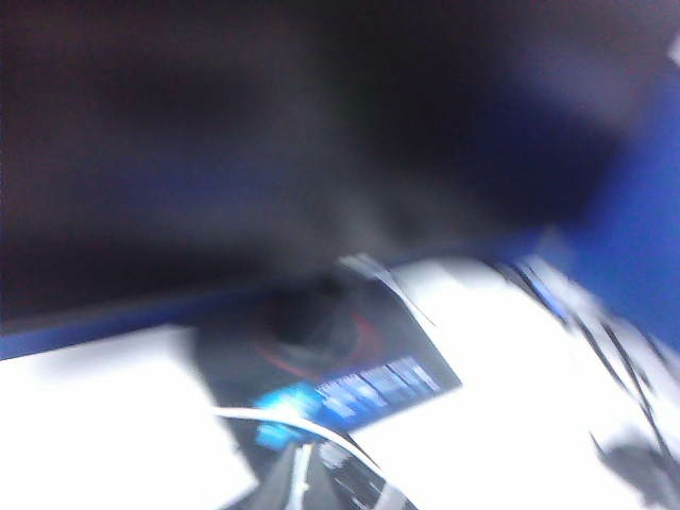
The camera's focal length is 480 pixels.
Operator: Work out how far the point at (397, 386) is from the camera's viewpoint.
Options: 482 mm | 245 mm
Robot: 482 mm
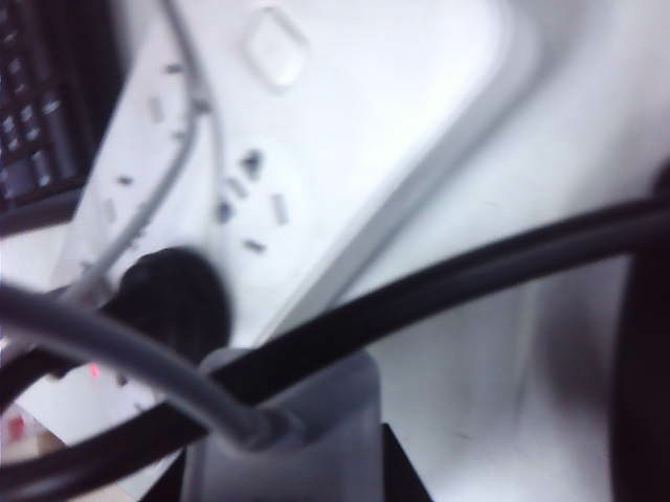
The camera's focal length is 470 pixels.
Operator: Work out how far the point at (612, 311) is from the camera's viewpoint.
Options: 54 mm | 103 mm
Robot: 103 mm
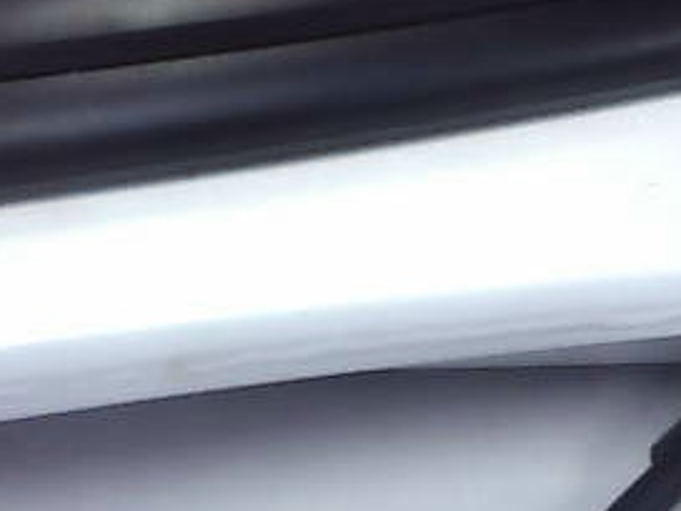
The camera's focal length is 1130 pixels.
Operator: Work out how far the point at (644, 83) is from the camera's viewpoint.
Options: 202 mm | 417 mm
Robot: 202 mm
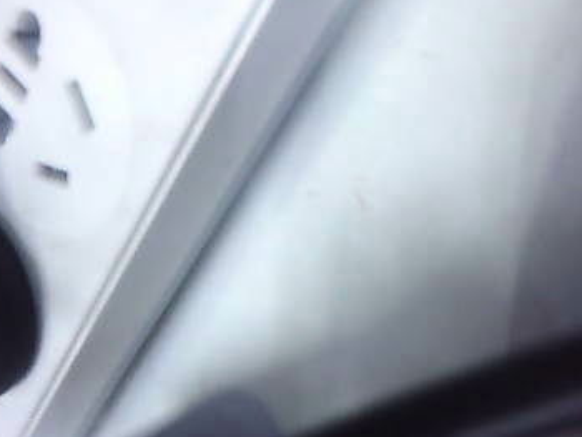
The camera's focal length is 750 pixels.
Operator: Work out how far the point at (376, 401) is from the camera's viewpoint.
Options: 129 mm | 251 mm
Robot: 129 mm
